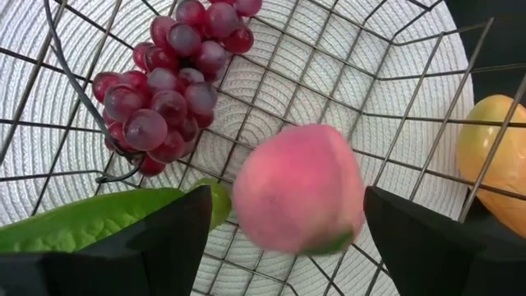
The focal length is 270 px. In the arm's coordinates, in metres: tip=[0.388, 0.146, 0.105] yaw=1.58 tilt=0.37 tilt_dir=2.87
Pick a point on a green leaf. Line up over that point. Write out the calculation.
Green leaf: pixel (64, 229)
Where the gripper would land: (283, 191)
Gap right in the picture ~ -0.087 m
Gap up in the picture ~ -0.011 m
Picture right, in the arm's axes = (cos(yaw), sin(yaw)) = (cos(1.58), sin(1.58)) = (-0.009, 1.000)
Picture up, in the arm's axes = (-sin(yaw), cos(yaw)) = (-1.000, -0.009)
Move = gap right * picture right + gap up * picture up = -0.087 * (-0.009, 1.000) + (-0.011) * (-1.000, -0.009) = (0.012, -0.087) m
Target = tip + move = (0.388, 0.146) + (0.012, -0.087) = (0.400, 0.059) m
Length of the move = sqrt(0.012**2 + (-0.087)**2) = 0.088 m
Lined up already (within 0.02 m)? 0.088 >= 0.02, so no
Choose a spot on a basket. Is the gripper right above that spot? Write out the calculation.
Basket: pixel (357, 66)
Where the gripper would land: (283, 191)
Gap right in the picture ~ 0.069 m
Gap up in the picture ~ 0.082 m
Picture right, in the arm's axes = (cos(yaw), sin(yaw)) = (cos(1.58), sin(1.58)) = (-0.009, 1.000)
Picture up, in the arm's axes = (-sin(yaw), cos(yaw)) = (-1.000, -0.009)
Move = gap right * picture right + gap up * picture up = 0.069 * (-0.009, 1.000) + 0.082 * (-1.000, -0.009) = (-0.083, 0.068) m
Target = tip + move = (0.388, 0.146) + (-0.083, 0.068) = (0.305, 0.214) m
Length of the move = sqrt((-0.083)**2 + 0.068**2) = 0.107 m
Lined up (within 0.02 m)? 0.107 >= 0.02, so no
